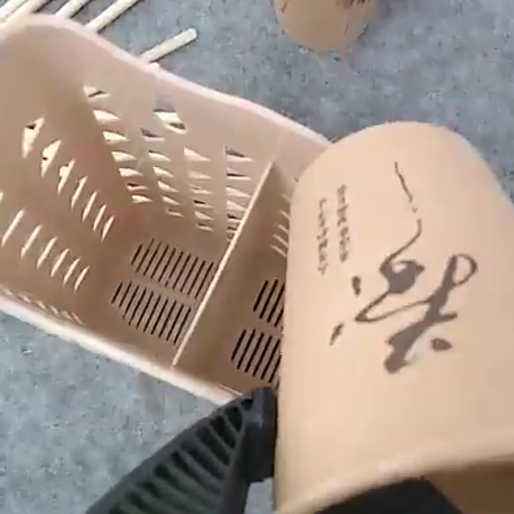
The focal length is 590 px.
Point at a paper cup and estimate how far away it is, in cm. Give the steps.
Position in the image: (322, 25)
Edges: (282, 26), (365, 26)
Apparent size = 365 − 282 = 83 px
Actual size ≈ 4.5 cm
Depth = focal length × actual size / apparent size = 590 × 4.5 / 83 = 32.0 cm
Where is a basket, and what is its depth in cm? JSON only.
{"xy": [99, 196], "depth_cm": 25.8}
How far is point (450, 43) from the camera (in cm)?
33.7
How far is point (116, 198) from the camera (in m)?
0.27
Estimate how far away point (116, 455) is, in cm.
29.5
